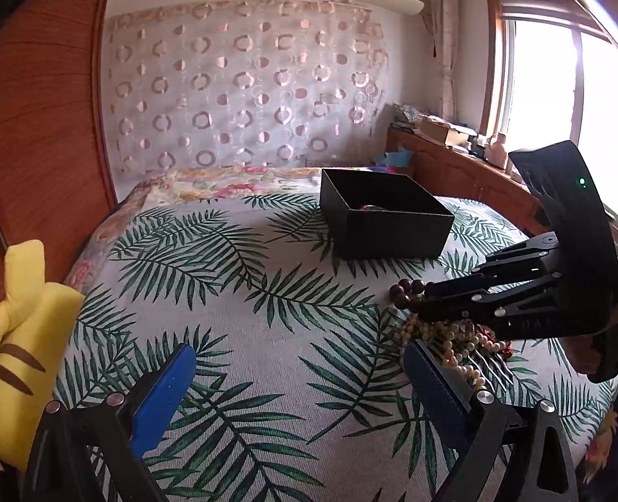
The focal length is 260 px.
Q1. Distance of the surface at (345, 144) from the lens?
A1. Around 209.1 centimetres

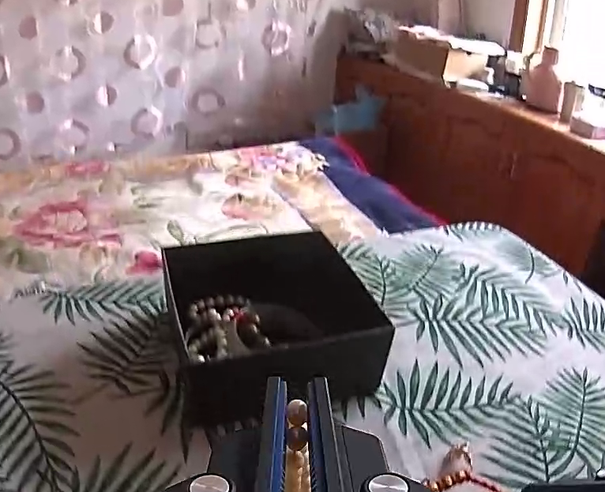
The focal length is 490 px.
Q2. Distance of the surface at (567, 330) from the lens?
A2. Around 39.2 centimetres

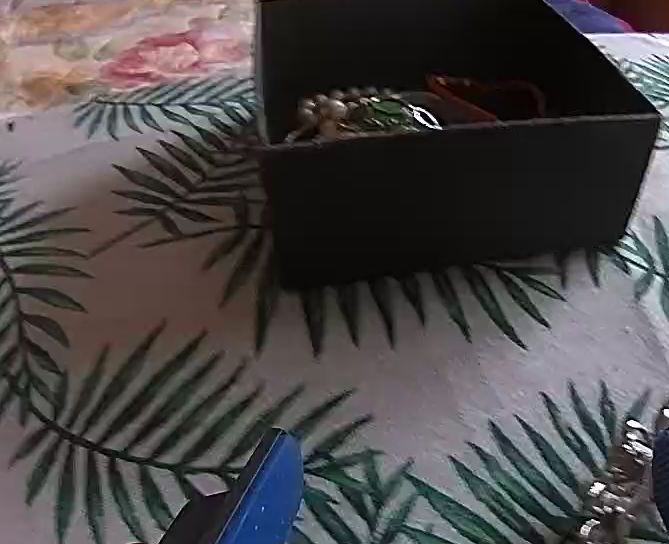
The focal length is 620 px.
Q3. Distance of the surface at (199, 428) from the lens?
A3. Around 17.0 centimetres

